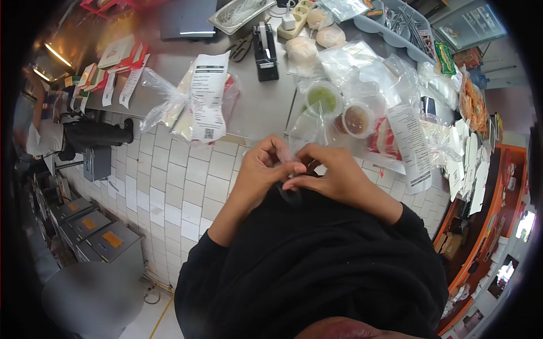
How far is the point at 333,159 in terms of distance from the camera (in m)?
0.225

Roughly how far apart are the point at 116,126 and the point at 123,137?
0.685 ft

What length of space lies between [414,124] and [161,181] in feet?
5.970

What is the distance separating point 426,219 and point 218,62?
8.137ft

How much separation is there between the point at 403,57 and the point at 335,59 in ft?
1.226

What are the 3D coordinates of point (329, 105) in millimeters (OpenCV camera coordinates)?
(126, -142, 379)

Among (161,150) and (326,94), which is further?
(161,150)

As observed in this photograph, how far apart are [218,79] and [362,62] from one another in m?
0.431

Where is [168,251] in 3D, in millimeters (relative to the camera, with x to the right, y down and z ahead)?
(-1218, 974, 1533)

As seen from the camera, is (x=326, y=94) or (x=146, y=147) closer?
(x=326, y=94)

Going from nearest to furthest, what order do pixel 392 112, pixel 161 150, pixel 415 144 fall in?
pixel 415 144 → pixel 392 112 → pixel 161 150

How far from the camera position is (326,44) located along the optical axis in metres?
0.415

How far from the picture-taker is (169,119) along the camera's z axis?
0.352 meters

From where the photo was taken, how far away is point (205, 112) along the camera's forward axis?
0.330 meters

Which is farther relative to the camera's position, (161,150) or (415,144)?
(161,150)

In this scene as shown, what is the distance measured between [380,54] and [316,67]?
276mm

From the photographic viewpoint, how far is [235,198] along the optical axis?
0.264 m

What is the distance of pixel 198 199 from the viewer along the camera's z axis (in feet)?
4.660

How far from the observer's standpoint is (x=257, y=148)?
0.848 feet

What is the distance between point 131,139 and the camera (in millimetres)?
1334

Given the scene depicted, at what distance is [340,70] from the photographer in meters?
0.437

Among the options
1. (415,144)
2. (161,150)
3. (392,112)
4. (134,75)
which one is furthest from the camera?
(161,150)

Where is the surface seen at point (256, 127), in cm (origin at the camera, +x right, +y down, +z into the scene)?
(-5.6, -10.9, 48.2)
